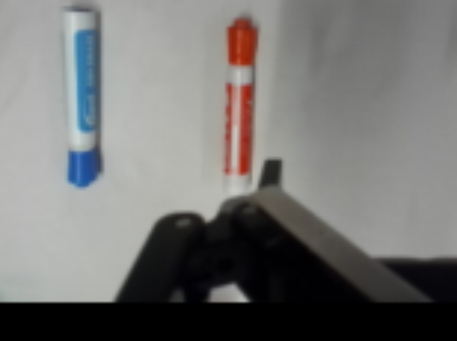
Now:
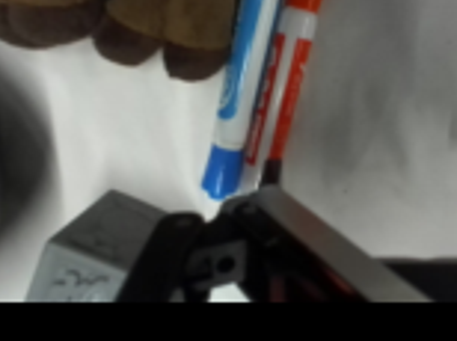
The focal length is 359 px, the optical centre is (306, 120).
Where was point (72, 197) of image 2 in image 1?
out of view
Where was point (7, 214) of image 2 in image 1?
out of view
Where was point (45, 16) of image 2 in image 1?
out of view
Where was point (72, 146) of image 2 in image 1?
out of view
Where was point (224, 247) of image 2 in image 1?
on the gripper
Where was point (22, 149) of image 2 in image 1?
out of view
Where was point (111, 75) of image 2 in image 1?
out of view
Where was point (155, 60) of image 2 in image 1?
out of view
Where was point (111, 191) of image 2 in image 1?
out of view
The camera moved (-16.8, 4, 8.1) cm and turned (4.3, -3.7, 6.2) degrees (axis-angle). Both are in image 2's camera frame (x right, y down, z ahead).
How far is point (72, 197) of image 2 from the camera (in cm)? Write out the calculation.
Match in image 1: out of view, so can't triangulate
Estimated depth ≈ 18.3 cm
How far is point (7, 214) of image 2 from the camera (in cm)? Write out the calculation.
Match in image 1: out of view, so can't triangulate
Estimated depth ≈ 18.5 cm
